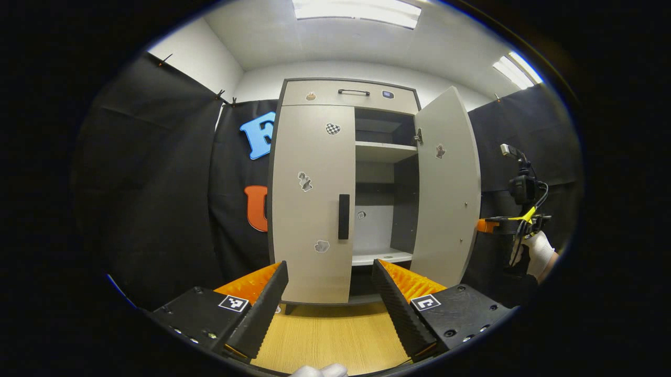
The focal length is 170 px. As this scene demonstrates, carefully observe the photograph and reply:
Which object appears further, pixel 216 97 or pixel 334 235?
pixel 216 97

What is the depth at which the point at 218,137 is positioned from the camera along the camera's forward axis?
2.688ft

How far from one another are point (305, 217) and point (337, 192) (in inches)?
4.93

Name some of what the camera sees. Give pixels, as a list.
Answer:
- black-and-yellow cable [529, 215]
- white glove [534, 252]

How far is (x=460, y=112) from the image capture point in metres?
0.277

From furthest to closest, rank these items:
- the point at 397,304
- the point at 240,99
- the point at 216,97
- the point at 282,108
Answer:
the point at 240,99
the point at 216,97
the point at 282,108
the point at 397,304

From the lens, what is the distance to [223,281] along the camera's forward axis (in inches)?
29.17

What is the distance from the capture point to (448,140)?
341mm

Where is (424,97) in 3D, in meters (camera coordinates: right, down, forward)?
(0.880, -1.020, 1.211)

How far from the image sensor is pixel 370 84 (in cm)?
50.8

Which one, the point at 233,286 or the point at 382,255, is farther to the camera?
the point at 382,255

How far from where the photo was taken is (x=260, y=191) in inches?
34.20

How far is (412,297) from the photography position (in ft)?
0.245

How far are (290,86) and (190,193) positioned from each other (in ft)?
2.475

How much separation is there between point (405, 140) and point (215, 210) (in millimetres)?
1078

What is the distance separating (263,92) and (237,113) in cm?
51.9

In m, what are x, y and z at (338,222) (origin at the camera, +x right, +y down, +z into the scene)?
(0.015, 0.105, 0.471)

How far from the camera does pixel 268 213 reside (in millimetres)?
468
